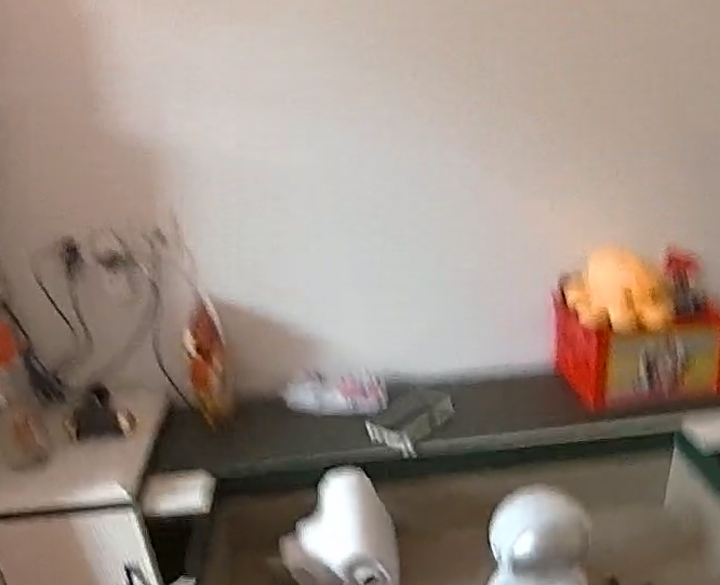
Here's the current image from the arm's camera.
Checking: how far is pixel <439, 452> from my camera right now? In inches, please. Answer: 13.8 inches.
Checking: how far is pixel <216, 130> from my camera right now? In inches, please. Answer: 45.9 inches.
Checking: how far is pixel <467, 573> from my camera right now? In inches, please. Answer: 12.7 inches.
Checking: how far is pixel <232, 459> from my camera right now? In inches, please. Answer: 41.9 inches.
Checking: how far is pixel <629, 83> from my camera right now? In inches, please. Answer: 47.9 inches.
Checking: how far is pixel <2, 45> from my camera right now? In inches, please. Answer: 42.3 inches.
